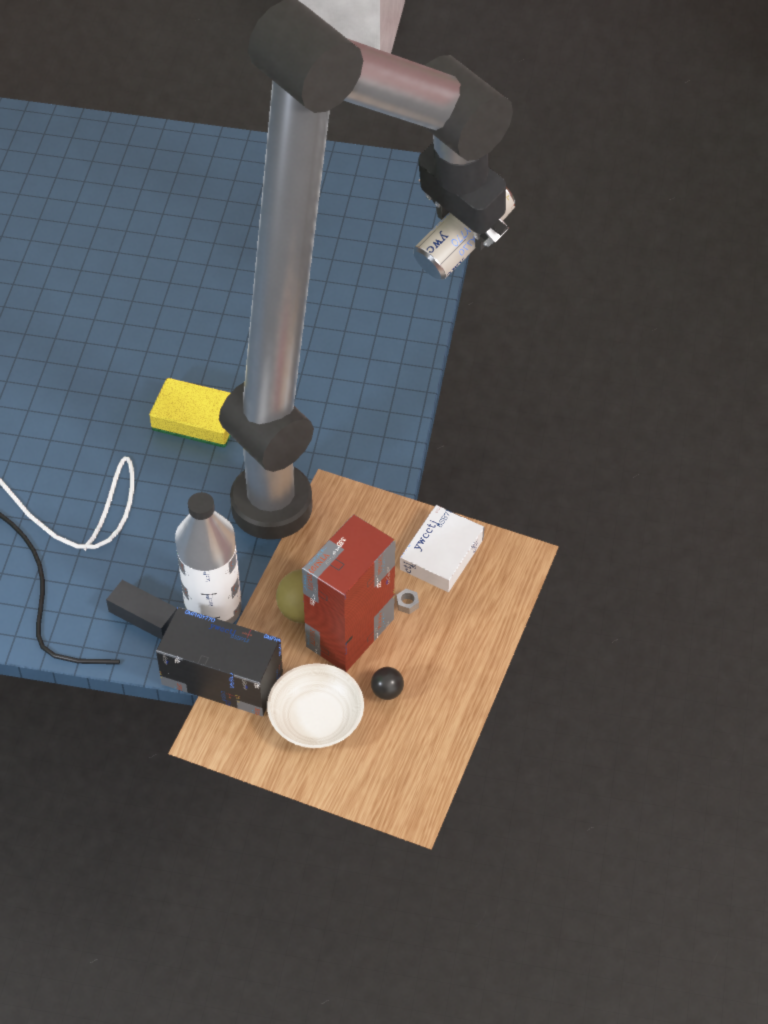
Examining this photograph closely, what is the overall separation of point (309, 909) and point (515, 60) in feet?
6.175

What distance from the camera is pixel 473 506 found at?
3.194 meters

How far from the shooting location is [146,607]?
232.2cm

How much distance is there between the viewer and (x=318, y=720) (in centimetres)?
225.7

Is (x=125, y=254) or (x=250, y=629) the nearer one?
(x=250, y=629)

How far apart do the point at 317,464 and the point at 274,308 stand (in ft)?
1.314

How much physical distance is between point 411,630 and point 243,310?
1.880 feet

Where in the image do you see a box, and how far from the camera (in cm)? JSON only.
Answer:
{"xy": [442, 548], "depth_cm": 237.5}

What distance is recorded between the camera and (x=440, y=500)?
10.501ft

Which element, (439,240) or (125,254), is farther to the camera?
(125,254)

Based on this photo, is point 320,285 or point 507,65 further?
point 507,65

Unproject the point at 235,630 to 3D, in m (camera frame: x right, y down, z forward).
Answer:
(-0.175, 0.140, 2.243)

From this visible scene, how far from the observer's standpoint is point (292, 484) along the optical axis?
7.835 ft

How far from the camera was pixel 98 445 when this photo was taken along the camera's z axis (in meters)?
2.503

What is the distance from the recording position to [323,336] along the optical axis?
8.587 ft

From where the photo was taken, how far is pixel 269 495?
237.1 cm

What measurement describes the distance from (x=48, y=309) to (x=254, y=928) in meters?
0.932

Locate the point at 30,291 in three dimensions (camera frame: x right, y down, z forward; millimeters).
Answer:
(-495, -309, 2663)
